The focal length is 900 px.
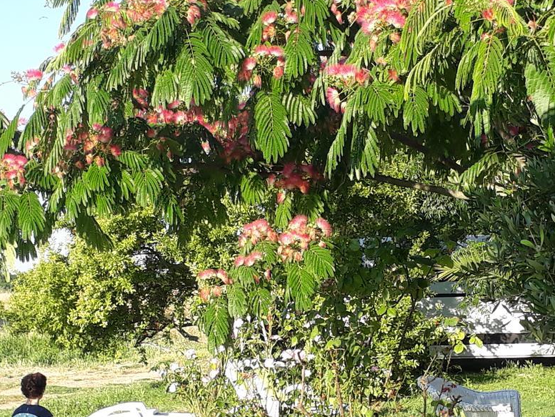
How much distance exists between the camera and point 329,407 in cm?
767

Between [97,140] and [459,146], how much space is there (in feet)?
6.82

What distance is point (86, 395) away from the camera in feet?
57.8

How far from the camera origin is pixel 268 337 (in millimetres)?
8994

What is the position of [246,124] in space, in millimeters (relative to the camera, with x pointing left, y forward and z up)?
(174, 5118, 478)

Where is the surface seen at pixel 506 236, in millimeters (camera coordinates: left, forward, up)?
(-984, 3831, -120)

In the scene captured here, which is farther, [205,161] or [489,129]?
[205,161]

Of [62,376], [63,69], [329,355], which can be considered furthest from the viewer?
[62,376]

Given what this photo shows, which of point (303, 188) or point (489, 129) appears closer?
point (489, 129)

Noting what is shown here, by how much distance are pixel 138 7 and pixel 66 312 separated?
1026 cm

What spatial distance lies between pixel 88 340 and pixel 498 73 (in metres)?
11.9

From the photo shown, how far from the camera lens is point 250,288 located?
484 cm

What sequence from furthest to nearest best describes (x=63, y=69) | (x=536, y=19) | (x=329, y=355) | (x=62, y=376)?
(x=62, y=376) > (x=329, y=355) > (x=63, y=69) > (x=536, y=19)

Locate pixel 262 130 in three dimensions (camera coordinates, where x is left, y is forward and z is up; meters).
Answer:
(0.08, 4.58, 0.40)

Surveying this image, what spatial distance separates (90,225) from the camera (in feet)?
16.2

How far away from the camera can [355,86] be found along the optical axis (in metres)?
4.46

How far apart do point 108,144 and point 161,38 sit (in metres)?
0.70

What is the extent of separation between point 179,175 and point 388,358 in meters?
3.60

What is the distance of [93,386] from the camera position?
19872mm

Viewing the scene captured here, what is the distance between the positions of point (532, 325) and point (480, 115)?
40.6 inches

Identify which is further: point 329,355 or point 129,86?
point 329,355

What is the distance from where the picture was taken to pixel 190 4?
4717mm

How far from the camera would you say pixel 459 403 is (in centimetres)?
781
